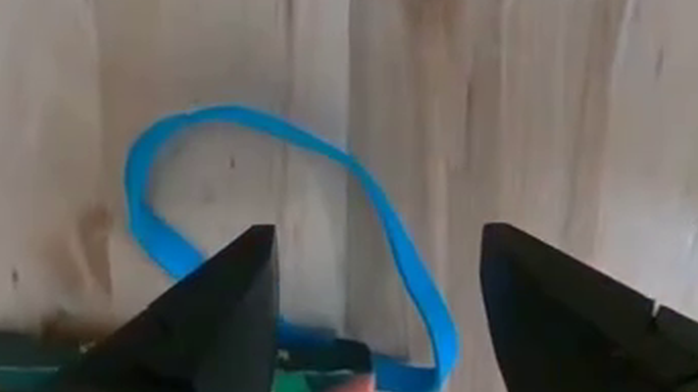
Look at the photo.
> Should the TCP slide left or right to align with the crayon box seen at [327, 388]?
Left, that's it.
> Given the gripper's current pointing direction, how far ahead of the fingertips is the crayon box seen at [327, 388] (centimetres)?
0.5 cm from the fingertips.
